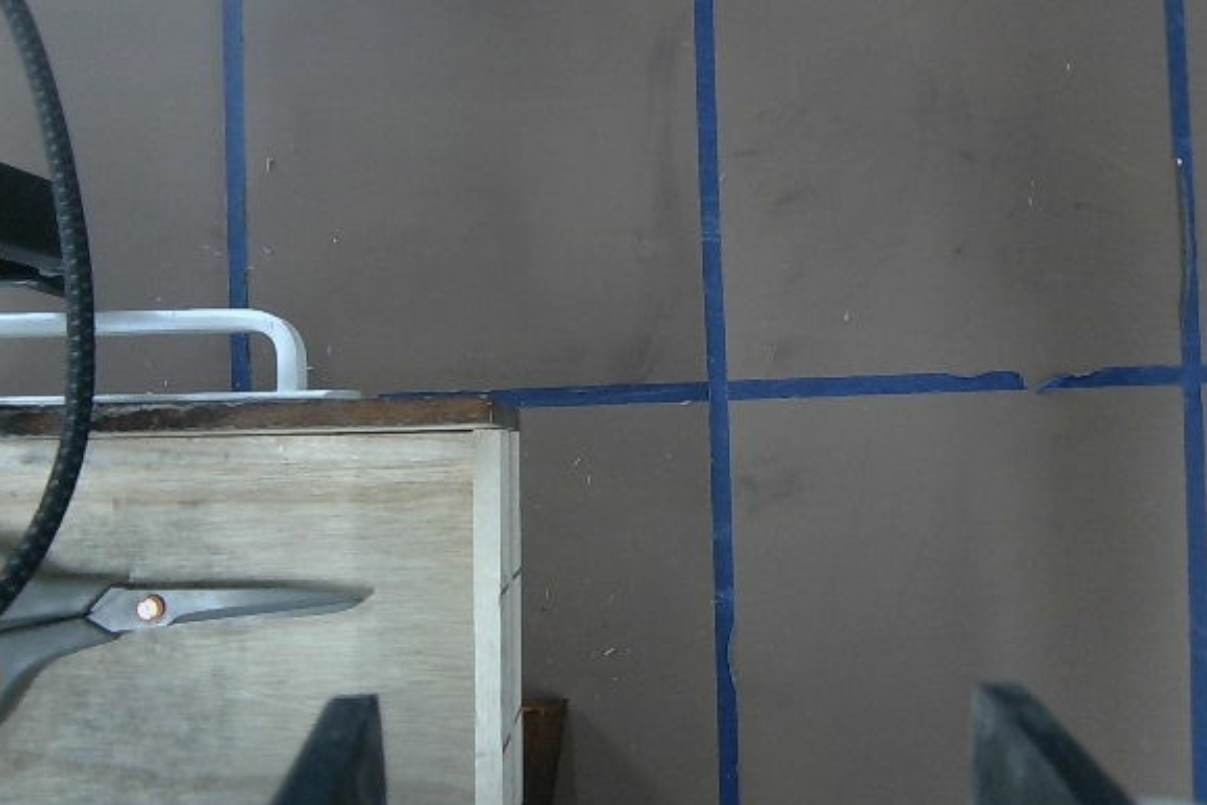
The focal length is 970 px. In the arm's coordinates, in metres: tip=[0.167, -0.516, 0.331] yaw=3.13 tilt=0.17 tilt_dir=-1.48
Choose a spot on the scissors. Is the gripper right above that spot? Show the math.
Scissors: pixel (67, 612)
Going straight down, the gripper lands at: (641, 522)
Gap right in the image ≈ -0.220 m
Gap up in the image ≈ -0.019 m
Image right, in the arm's axes = (cos(yaw), sin(yaw)) = (cos(3.13), sin(3.13)) = (-1.000, 0.012)
Image up, in the arm's axes = (-sin(yaw), cos(yaw)) = (-0.012, -1.000)
Move = gap right × image right + gap up × image up = -0.220 × (-1.000, 0.012) + (-0.019) × (-0.012, -1.000) = (0.220, 0.016) m
Target = tip + move = (0.167, -0.516) + (0.220, 0.016) = (0.387, -0.500) m
Length of the move = √(0.220² + 0.016²) = 0.221 m
Lined up (within 0.02 m)? 0.221 ≥ 0.02, so no
